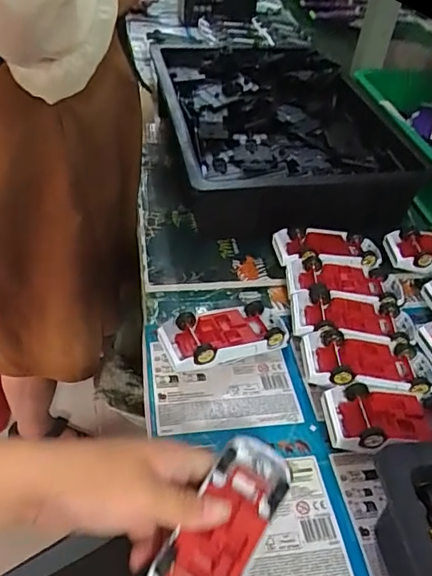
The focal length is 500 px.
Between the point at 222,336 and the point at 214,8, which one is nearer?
the point at 222,336

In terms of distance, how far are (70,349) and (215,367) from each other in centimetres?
28.7

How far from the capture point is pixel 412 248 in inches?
23.77

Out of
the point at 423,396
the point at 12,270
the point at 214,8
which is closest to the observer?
the point at 423,396

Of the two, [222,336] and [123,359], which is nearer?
[222,336]

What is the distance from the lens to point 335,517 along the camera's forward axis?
396mm

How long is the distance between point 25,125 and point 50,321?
264 mm

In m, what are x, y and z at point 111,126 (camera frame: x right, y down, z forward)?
(-0.130, -0.201, 0.625)

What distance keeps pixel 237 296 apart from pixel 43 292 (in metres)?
0.253

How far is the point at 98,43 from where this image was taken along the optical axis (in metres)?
0.479

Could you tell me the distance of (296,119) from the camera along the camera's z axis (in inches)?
30.13

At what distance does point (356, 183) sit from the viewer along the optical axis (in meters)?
0.617

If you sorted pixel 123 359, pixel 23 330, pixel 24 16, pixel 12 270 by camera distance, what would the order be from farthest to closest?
pixel 123 359 → pixel 23 330 → pixel 12 270 → pixel 24 16

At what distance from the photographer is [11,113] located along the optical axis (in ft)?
1.647

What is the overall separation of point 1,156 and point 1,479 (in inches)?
14.79

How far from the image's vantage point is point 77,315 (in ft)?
2.156

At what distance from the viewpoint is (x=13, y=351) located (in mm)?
695

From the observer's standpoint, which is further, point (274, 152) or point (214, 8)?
point (214, 8)

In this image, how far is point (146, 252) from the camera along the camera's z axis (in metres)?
0.621

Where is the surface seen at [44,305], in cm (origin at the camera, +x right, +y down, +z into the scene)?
(-22.5, 2.3, 65.0)

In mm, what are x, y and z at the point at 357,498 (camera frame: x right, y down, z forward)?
(116, 173, 408)

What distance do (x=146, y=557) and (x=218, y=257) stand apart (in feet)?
1.213

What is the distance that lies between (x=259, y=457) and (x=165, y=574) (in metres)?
0.101
